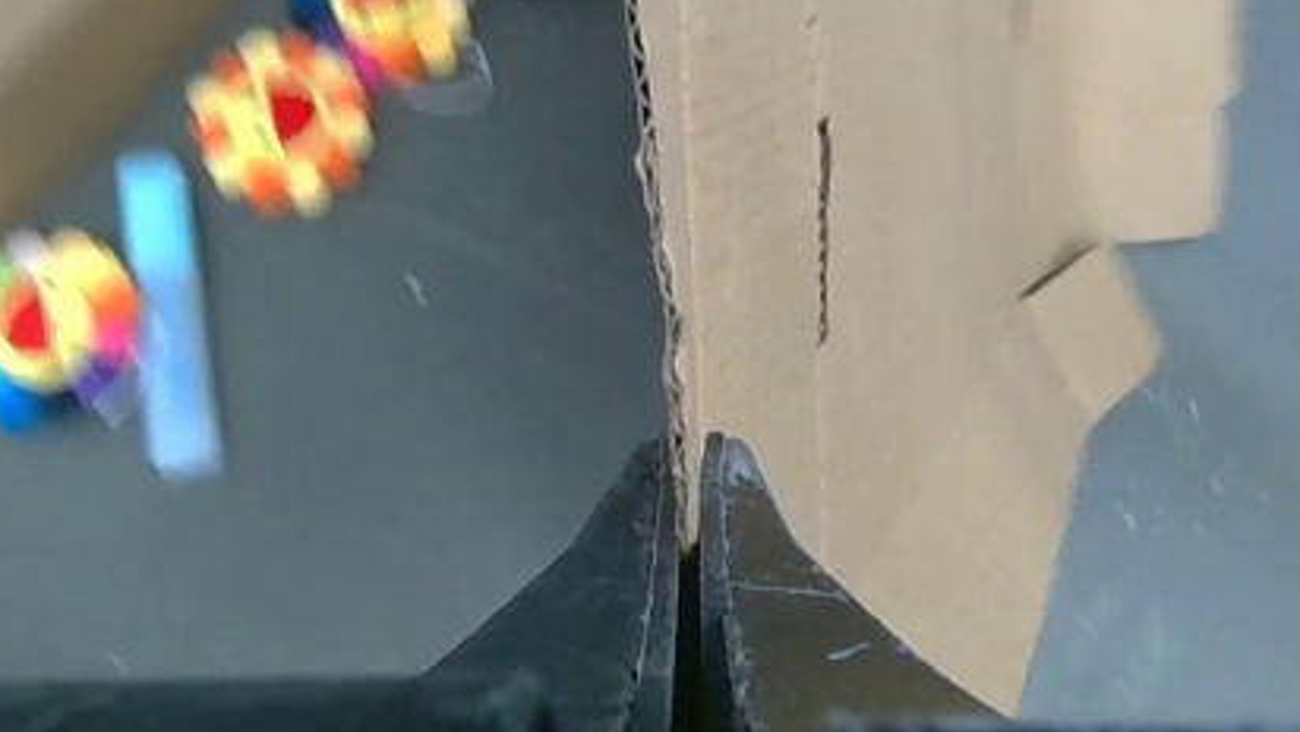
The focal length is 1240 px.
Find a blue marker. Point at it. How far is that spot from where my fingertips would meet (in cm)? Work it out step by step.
Where the fingertips would meet: at (693, 473), depth ≈ 14.9 cm
Blue marker: at (159, 241), depth ≈ 45.6 cm
Forward = object depth - fingertip depth = 45.6 - 14.9 = 30.7 cm
Right of the fingertips ≈ -19.6 cm
Down from the fingertips ≈ -4.6 cm
Distance = √(forward² + right² + down²) = √(30.7² + (-19.6)² + (-4.6)²) = 36.7 cm
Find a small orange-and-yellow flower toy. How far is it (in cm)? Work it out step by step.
Location: (279, 105)
Edges: (230, 47), (332, 199)
Apparent size = √((332 - 230)² + (199 - 47)²) = 183 px
Physical size ≈ 7.3 cm
Distance = focal length × physical size / apparent size = 1240 × 7.3 / 183 = 49.5 cm
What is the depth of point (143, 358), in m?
0.444
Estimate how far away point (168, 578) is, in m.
0.435
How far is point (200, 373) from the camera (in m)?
0.447
